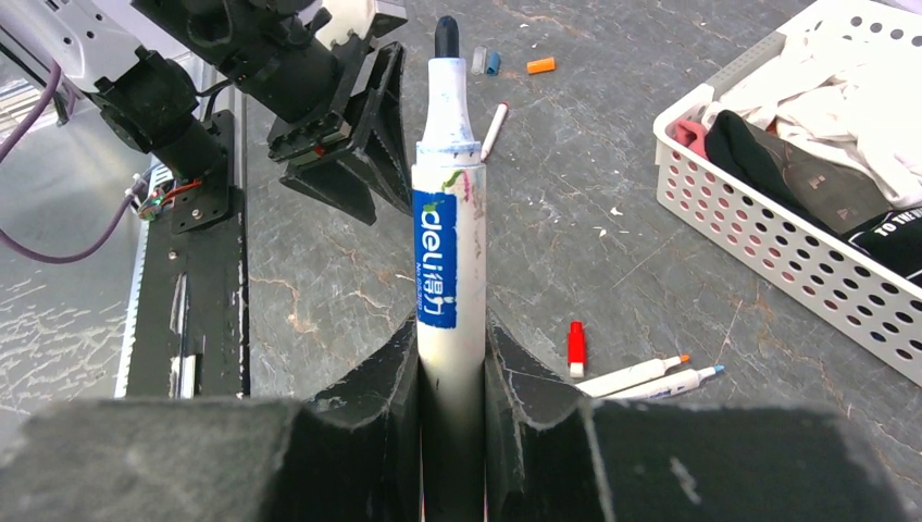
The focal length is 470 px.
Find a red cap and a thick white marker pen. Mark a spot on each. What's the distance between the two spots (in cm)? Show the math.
Red cap: pixel (574, 342), depth ≈ 34.5 cm
Thick white marker pen: pixel (449, 171), depth ≈ 8.7 cm
Difference in the image plane ≈ 11.5 cm
Depth difference = 34.5 - 8.7 = 25.8 cm
Distance = √(difference in the image plane² + depth difference²) = √(11.5² + 25.8²) = 28.2 cm
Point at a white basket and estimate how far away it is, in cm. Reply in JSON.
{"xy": [852, 293], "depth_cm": 28.3}
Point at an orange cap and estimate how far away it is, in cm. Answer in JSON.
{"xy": [546, 64], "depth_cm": 52.5}
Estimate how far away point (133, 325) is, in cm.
46.4
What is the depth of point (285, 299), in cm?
44.2
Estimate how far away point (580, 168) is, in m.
0.445
